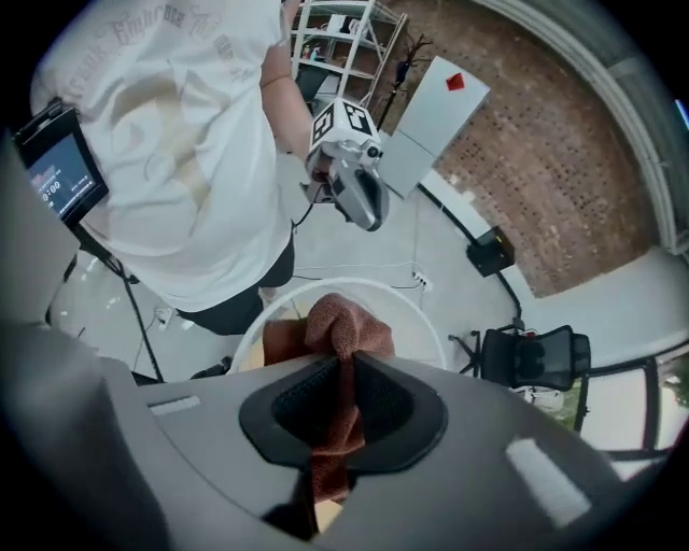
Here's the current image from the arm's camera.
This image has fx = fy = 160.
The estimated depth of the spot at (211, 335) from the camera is 90 centimeters.
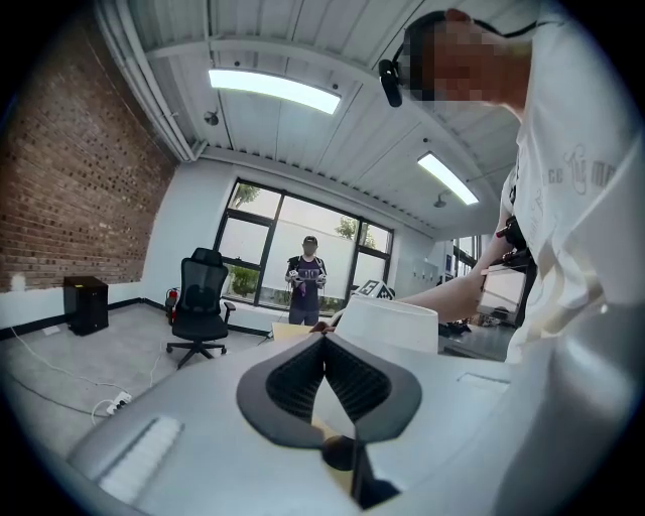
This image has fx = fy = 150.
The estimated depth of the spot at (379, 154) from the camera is 178 centimeters.
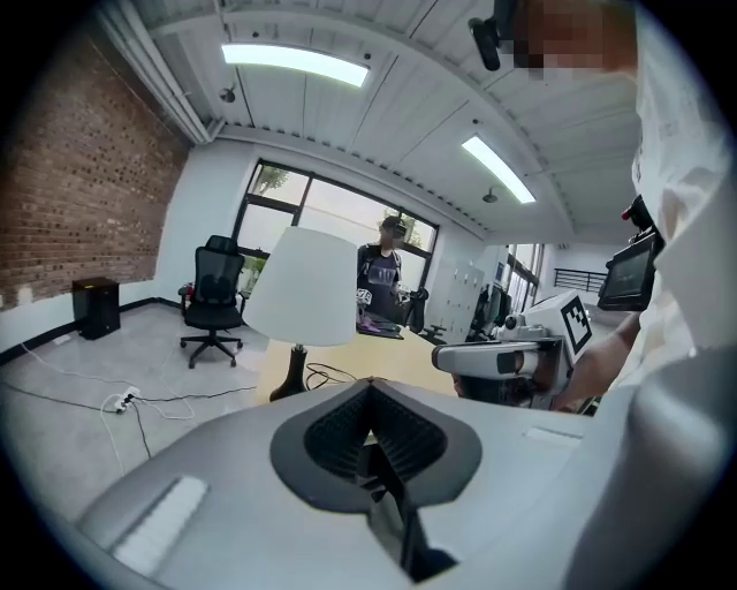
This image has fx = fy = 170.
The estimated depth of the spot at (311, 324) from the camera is 24 centimeters.
